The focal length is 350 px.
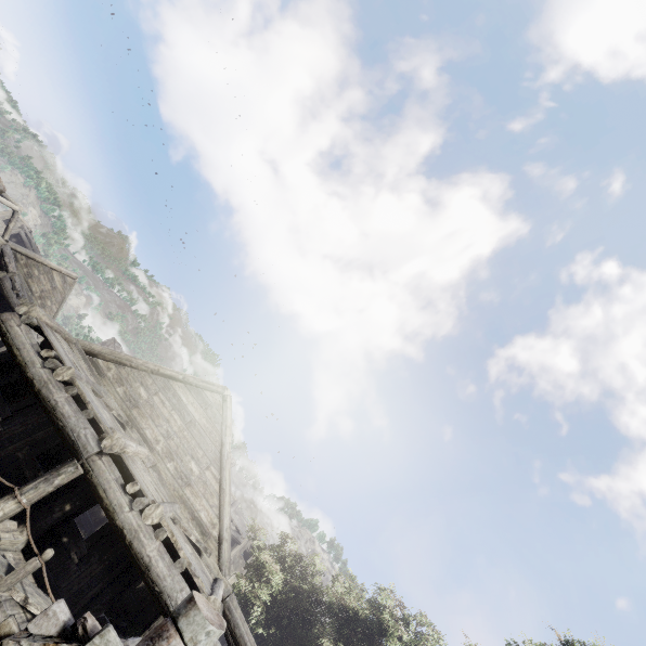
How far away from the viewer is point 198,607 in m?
3.50

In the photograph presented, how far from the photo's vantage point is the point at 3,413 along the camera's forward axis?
947 cm

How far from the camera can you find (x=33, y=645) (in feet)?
15.5

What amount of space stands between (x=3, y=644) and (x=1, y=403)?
7.07 metres

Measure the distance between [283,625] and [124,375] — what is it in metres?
15.7

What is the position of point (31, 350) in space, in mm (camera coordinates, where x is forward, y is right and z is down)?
(8716, -7272, 690)

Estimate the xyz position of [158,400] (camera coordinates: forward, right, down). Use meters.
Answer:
(11.48, -5.42, 2.55)

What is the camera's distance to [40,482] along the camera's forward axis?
7237 millimetres

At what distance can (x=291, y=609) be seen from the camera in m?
18.5

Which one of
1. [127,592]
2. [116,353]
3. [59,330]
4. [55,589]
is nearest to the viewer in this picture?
[55,589]

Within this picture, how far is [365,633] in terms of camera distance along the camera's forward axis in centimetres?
1790

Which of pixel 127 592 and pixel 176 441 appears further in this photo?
pixel 127 592

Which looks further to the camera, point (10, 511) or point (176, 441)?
point (176, 441)

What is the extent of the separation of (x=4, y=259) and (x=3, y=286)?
5.08ft

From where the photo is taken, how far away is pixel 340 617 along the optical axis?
18437 mm

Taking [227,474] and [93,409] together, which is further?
[227,474]

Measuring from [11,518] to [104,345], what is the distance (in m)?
35.6

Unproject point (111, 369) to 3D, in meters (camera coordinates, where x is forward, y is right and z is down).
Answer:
(11.57, -7.04, 1.53)

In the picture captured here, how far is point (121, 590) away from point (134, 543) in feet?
7.93

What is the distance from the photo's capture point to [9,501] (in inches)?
271

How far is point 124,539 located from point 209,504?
10.1 ft

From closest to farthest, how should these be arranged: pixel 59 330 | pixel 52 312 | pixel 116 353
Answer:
pixel 59 330, pixel 116 353, pixel 52 312

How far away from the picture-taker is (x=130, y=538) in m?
7.43
